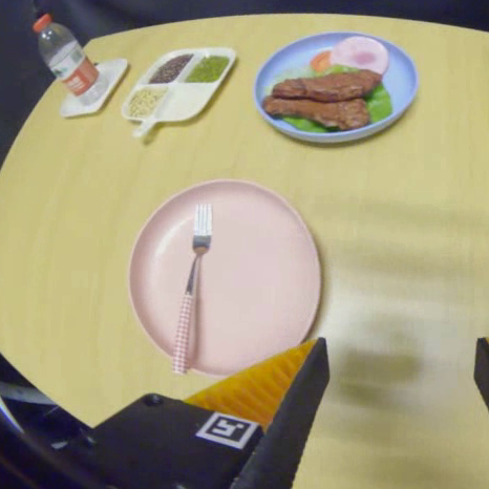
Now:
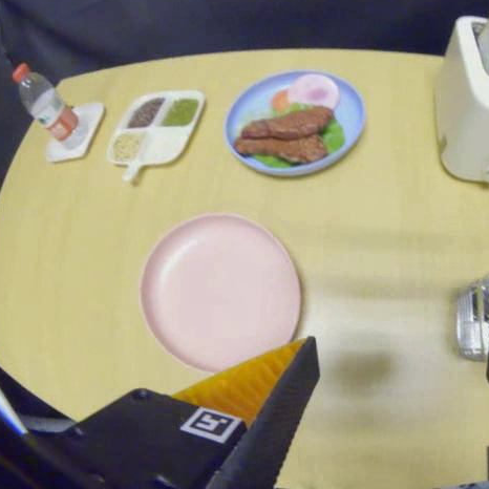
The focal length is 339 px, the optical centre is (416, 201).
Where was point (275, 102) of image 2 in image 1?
[315, 62]
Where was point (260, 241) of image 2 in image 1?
[278, 216]
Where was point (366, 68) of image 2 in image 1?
[420, 37]
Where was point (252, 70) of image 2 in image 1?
[292, 31]
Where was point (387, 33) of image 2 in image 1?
[445, 7]
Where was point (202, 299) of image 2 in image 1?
[199, 279]
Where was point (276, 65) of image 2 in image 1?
[319, 27]
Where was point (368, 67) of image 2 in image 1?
[422, 37]
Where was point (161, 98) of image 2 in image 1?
[189, 54]
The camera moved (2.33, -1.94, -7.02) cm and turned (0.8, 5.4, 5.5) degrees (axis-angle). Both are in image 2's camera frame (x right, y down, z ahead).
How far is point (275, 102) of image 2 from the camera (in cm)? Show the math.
Same point in image 1: (315, 62)
Lens distortion: too large to triangulate
Depth ≈ 46.9 cm
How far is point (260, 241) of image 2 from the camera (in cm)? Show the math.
Same point in image 1: (278, 216)
Lens distortion: too large to triangulate
Depth ≈ 36.3 cm
